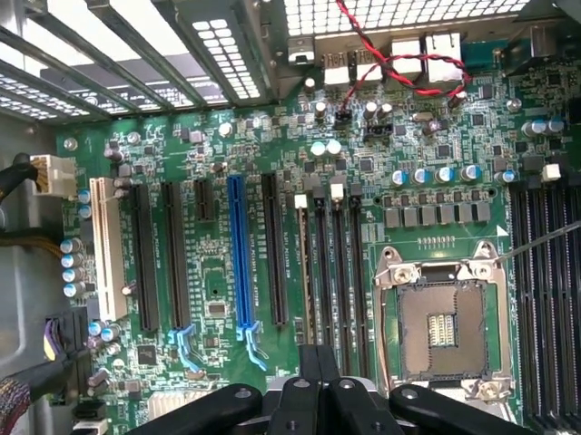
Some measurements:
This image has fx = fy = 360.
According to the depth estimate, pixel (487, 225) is 8.2 inches from the camera.
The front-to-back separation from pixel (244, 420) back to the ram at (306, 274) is 4.6 inches.
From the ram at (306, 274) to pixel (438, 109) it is 4.9 inches.
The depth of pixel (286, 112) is 8.6 inches.
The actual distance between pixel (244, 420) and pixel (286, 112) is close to 6.9 inches.
